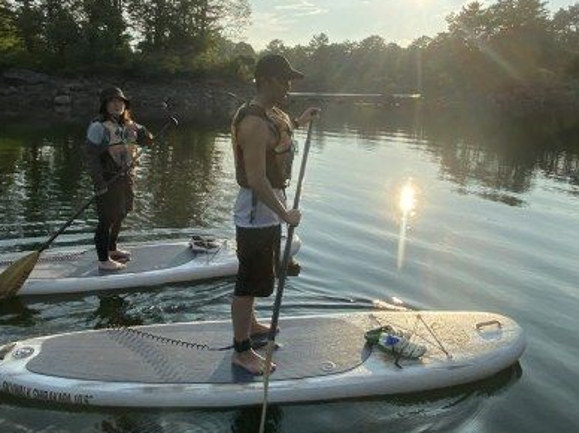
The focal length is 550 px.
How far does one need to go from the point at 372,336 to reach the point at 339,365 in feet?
1.91

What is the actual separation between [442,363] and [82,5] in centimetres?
5271

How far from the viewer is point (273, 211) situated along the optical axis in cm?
511

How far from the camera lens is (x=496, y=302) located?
839cm

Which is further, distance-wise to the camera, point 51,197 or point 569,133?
point 569,133

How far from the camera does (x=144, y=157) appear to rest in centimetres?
2140

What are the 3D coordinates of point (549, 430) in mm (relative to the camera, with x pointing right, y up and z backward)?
(2449, -1980, -5310)

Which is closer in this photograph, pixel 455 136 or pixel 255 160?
pixel 255 160

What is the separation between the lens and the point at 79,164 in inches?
763

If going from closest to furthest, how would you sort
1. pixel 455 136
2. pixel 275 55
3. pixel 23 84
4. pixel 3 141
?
pixel 275 55 < pixel 3 141 < pixel 455 136 < pixel 23 84

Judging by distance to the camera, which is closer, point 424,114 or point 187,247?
point 187,247

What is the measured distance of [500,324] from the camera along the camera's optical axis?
6.64 m

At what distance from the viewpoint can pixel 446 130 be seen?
36.3 m

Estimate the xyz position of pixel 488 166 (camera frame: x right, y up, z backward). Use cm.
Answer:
(790, 200, -2129)

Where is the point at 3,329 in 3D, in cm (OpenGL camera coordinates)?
(-344, -132, -708)

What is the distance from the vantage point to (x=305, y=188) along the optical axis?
16.1m

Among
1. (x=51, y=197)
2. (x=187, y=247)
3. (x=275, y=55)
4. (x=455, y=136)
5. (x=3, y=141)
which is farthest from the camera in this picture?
(x=455, y=136)

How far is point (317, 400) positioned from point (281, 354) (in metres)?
0.69

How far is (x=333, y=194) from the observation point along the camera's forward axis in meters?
15.4

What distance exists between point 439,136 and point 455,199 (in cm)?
1804

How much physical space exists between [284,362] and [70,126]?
3043cm

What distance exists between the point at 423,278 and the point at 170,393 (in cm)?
520

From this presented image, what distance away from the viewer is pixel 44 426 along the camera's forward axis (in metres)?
5.15
